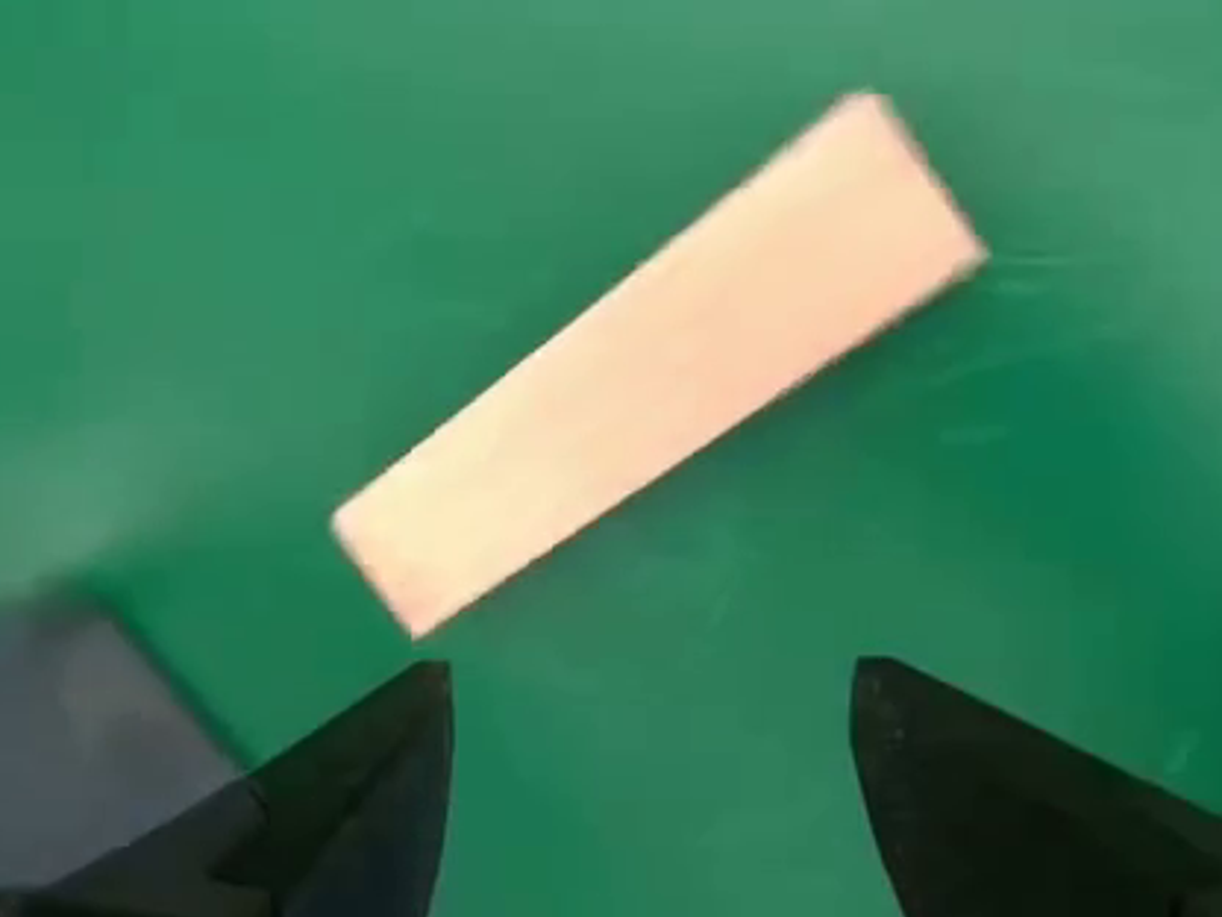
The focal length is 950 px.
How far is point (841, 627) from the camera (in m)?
0.16
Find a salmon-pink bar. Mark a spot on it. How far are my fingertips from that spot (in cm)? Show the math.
Where the fingertips would meet: at (648, 696), depth: about 10.9 cm
Salmon-pink bar: at (656, 362), depth: about 14.3 cm
Ahead = object depth - fingertip depth = 14.3 - 10.9 = 3.4 cm
Right of the fingertips: about 0.4 cm
Down from the fingertips: about -4.4 cm
Total distance = sqrt(ahead^2 + right^2 + down^2) = sqrt(3.4^2 + 0.4^2 + (-4.4)^2) = 5.6 cm
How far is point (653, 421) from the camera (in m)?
0.14
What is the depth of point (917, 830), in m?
0.09
